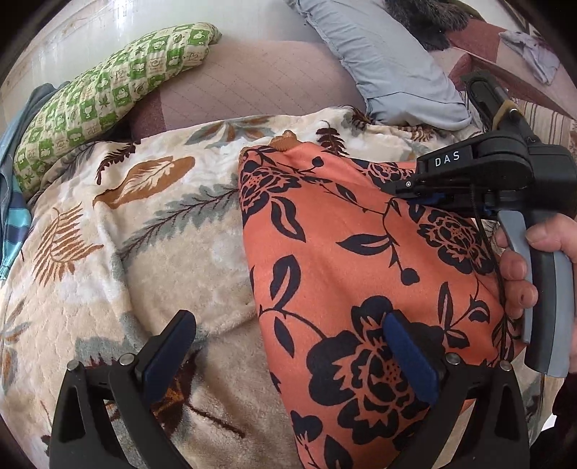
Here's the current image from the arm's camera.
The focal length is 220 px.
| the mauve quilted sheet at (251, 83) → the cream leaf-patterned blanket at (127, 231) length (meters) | 0.37 |
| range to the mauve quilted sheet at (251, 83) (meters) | 0.36 |
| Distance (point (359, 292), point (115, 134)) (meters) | 0.54 |
